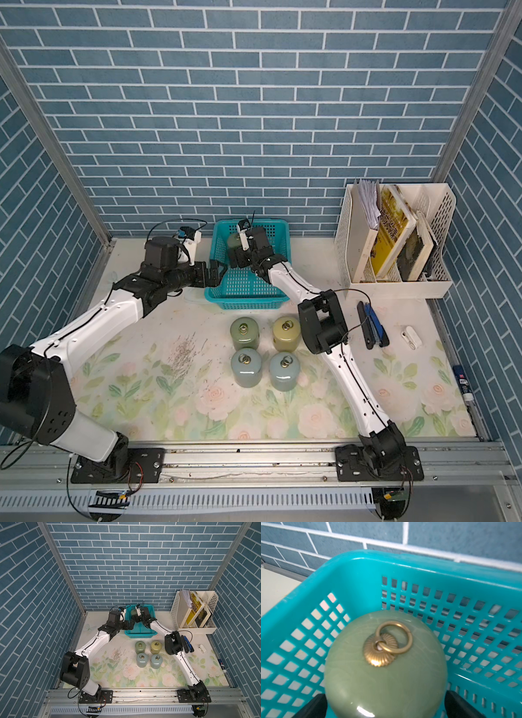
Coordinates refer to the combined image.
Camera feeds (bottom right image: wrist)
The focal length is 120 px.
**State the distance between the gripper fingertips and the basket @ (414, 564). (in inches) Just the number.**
4.1

